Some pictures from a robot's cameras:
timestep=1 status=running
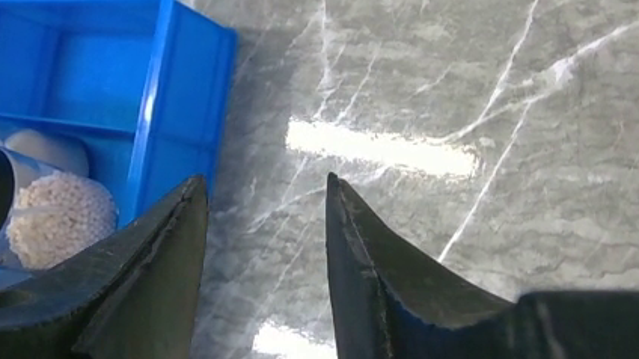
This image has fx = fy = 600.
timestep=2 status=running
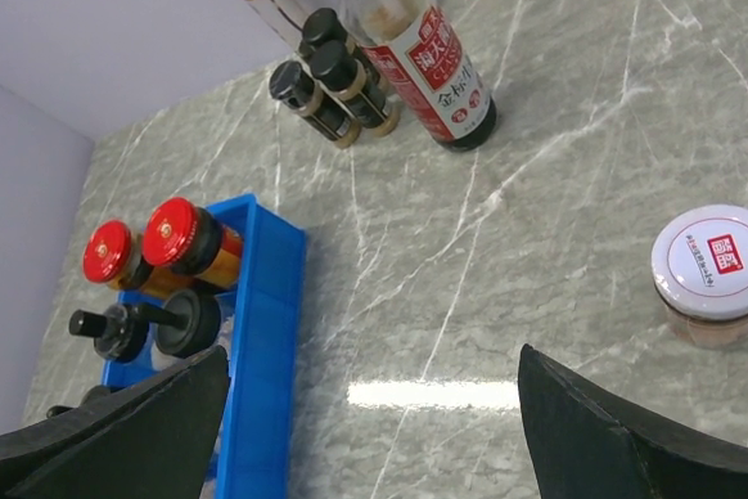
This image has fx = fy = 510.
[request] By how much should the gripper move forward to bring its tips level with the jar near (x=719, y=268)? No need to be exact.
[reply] About 100 millimetres
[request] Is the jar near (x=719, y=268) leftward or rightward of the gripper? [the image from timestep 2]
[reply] Right
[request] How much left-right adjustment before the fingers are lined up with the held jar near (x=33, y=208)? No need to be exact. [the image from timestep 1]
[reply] Left 129 millimetres
